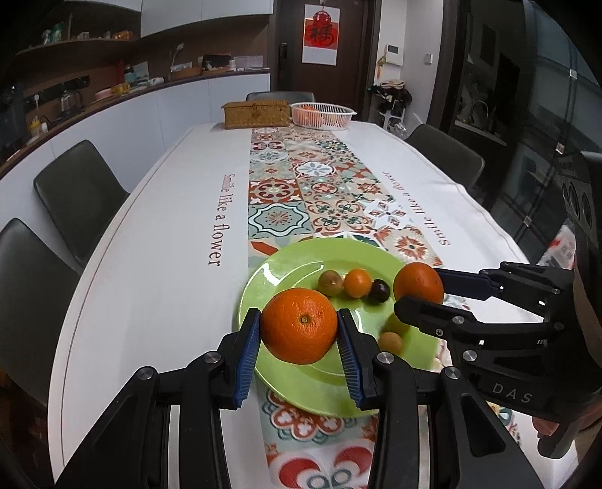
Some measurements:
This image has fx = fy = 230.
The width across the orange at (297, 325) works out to 36 mm.
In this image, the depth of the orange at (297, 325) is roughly 94 mm.
